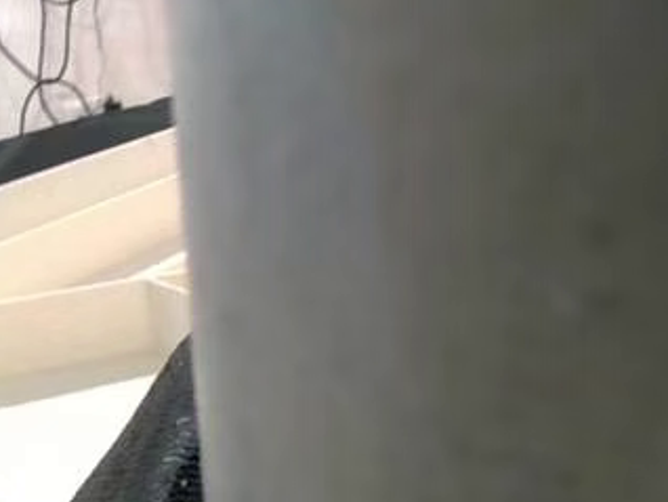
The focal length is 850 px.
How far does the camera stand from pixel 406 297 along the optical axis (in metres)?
0.049

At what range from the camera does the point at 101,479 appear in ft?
0.231

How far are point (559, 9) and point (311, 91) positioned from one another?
14 millimetres

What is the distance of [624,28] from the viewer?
4.1 centimetres

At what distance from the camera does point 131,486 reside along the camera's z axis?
0.069m

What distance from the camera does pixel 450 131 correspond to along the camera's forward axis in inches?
1.75

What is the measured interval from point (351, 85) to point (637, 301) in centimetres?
2.0

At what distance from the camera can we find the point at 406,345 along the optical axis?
5.0 cm

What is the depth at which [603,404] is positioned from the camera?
0.162 feet

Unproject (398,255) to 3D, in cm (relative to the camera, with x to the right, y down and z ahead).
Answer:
(0.4, 0.0, 4.8)

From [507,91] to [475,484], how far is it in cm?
2.5

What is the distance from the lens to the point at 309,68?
46 mm

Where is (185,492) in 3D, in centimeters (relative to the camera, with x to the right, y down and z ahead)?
(-1.1, 1.9, 6.8)

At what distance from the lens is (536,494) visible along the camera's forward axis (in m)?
0.052

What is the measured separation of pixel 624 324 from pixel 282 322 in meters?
0.020

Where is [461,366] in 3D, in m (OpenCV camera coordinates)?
(0.008, 0.007, 0.050)
